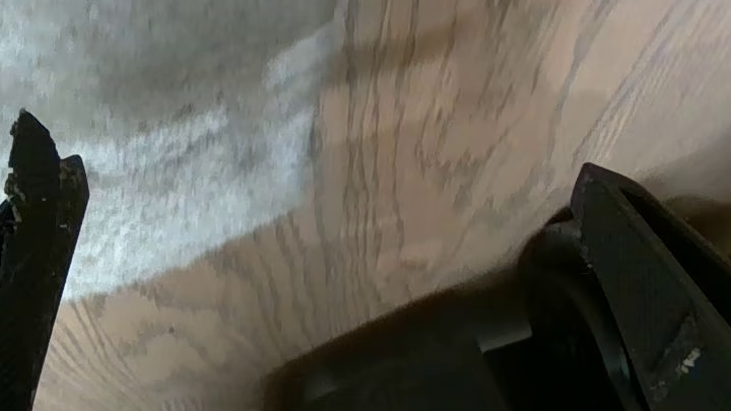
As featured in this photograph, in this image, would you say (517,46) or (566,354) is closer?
(517,46)

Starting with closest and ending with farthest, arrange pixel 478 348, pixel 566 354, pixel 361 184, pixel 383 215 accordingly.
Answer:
pixel 361 184 < pixel 383 215 < pixel 566 354 < pixel 478 348

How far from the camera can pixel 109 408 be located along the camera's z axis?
0.47m

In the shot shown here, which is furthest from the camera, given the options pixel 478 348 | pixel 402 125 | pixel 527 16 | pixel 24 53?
pixel 478 348

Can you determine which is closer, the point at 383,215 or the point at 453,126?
the point at 453,126

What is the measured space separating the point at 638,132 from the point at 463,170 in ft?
0.32

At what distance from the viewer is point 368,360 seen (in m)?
0.45

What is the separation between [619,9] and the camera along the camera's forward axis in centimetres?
26.9

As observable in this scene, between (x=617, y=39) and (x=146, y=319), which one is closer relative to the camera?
(x=617, y=39)

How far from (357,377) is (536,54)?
0.828 ft

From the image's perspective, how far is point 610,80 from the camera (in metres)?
0.31

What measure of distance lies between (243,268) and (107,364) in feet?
0.41

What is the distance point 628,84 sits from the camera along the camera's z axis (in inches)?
12.45

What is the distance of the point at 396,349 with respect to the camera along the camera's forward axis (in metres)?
0.44

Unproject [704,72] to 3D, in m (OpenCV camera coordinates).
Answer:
(0.155, -0.061, 0.329)

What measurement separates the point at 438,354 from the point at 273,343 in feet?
0.36

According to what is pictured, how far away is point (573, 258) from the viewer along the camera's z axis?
382mm

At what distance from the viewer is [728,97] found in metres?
0.36

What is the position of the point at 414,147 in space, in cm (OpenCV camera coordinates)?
(2.0, -2.5, 29.6)

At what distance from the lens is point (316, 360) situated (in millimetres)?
488

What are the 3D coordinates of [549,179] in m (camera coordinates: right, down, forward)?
(0.096, -0.014, 0.368)

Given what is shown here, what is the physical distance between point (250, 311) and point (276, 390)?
0.17 meters

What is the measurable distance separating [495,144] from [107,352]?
0.810 ft
